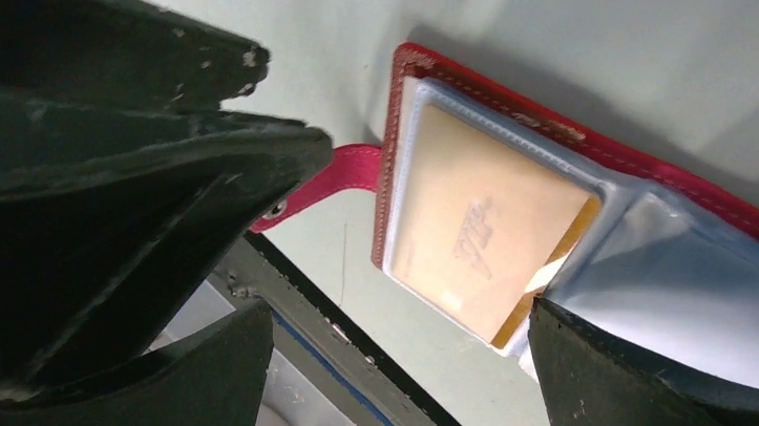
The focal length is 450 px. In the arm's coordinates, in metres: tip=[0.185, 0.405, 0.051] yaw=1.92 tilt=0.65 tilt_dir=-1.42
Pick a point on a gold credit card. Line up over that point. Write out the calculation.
Gold credit card: pixel (494, 219)
Where the gripper would land: (442, 261)
Error right in the picture ≈ 0.018 m
Error up in the picture ≈ 0.028 m
Picture right, in the arm's axes = (cos(yaw), sin(yaw)) = (cos(1.92), sin(1.92)) = (-0.342, 0.940)
Picture up, in the arm's axes = (-sin(yaw), cos(yaw)) = (-0.940, -0.342)
Move = error right * picture right + error up * picture up = 0.018 * (-0.342, 0.940) + 0.028 * (-0.940, -0.342) = (-0.032, 0.007) m
Goal = tip + move = (0.185, 0.405) + (-0.032, 0.007) = (0.153, 0.412) m
Length of the move = sqrt((-0.032)^2 + 0.007^2) = 0.033 m
Lined up before moving (within 0.02 m)? 0.033 >= 0.02, so no
